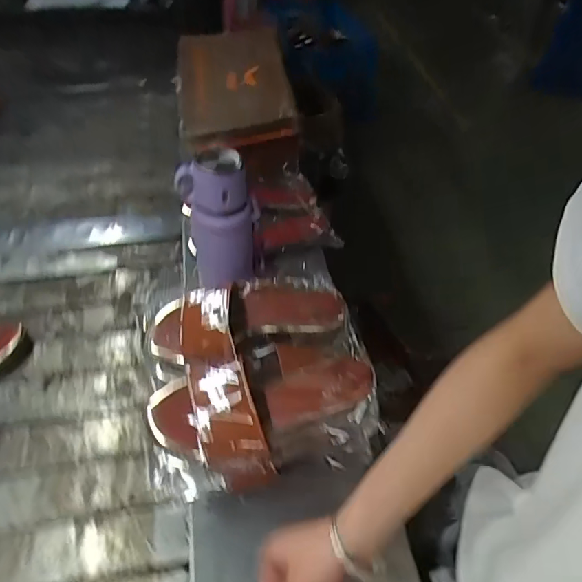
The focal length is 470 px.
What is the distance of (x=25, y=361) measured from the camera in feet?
2.276

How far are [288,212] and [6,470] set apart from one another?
57.1 centimetres

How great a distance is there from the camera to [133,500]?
0.567m

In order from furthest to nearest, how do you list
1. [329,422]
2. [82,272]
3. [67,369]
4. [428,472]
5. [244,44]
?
[244,44], [82,272], [67,369], [329,422], [428,472]

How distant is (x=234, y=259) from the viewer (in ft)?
2.094

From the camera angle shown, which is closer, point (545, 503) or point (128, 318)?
point (545, 503)

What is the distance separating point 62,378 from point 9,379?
0.237 ft

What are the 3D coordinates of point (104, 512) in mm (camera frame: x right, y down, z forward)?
(-219, 261, 560)

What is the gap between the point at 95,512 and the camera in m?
0.559

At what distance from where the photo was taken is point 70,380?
678 mm

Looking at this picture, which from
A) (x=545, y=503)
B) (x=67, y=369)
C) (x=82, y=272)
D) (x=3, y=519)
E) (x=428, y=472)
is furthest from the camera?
(x=82, y=272)

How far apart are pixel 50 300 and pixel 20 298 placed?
0.046 metres

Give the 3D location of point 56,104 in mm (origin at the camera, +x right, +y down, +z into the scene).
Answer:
(-608, -482, 1229)

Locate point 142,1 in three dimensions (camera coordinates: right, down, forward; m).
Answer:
(-0.525, -1.026, 1.680)

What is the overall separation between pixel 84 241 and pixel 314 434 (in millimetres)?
594

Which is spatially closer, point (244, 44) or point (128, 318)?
point (128, 318)

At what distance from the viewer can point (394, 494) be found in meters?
0.411

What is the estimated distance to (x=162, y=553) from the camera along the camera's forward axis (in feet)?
1.744

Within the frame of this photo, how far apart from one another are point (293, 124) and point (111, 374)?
51.3 cm

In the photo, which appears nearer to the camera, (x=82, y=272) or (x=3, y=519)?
(x=3, y=519)

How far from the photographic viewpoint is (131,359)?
698 mm

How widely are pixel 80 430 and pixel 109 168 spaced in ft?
2.011

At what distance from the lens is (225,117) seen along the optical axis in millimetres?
1092
